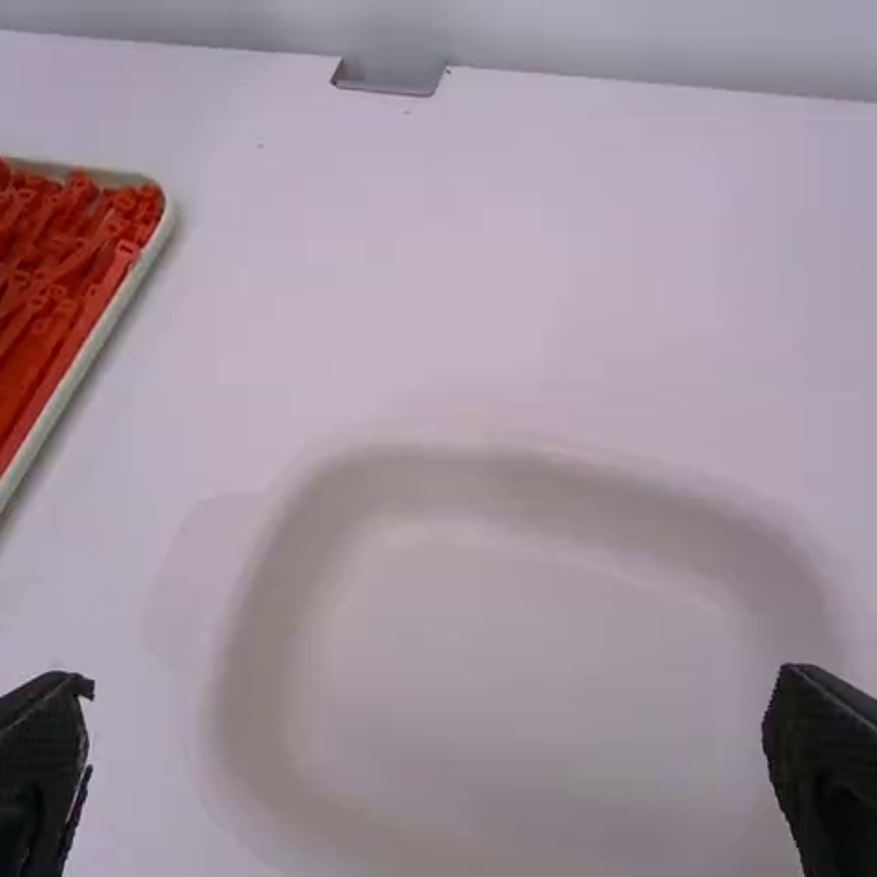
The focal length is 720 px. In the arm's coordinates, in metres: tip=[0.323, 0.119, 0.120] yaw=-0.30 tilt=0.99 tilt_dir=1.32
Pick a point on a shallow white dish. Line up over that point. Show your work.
Shallow white dish: at (534, 470)
Spot straight below the gripper: (474, 804)
Error right in the picture ≈ 0.026 m
Error up in the picture ≈ 0.102 m
Picture right, in the arm's axes = (cos(yaw), sin(yaw)) = (cos(-0.30), sin(-0.30)) = (0.955, -0.296)
Picture up, in the arm's axes = (-sin(yaw), cos(yaw)) = (0.296, 0.955)
Move = error right × picture right + error up × picture up = 0.026 × (0.955, -0.296) + 0.102 × (0.296, 0.955) = (0.055, 0.090) m
Goal = tip + move = (0.323, 0.119) + (0.055, 0.090) = (0.378, 0.209) m
Length of the move = √(0.055² + 0.090²) = 0.105 m
Already lined up (within 0.02 m)? 0.105 ≥ 0.02, so no
